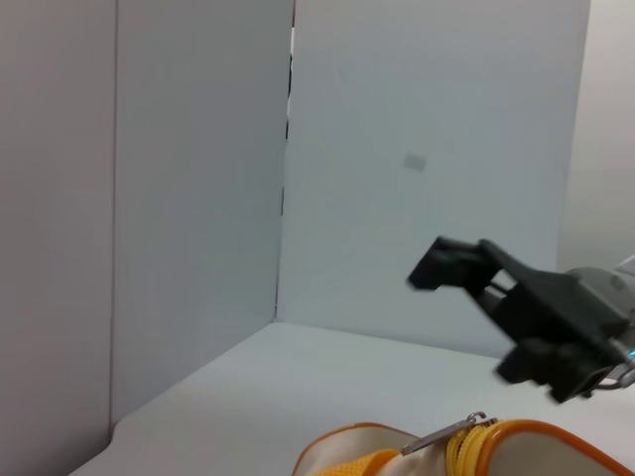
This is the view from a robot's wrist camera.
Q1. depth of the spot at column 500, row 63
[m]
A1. 0.822 meters

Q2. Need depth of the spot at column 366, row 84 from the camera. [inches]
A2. 34.8 inches

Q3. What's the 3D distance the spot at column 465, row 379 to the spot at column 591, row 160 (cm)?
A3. 80.8 centimeters

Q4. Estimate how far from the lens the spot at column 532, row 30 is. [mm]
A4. 806 millimeters

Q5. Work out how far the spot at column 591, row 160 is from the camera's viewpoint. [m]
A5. 1.348 meters

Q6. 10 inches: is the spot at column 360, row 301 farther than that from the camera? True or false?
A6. True

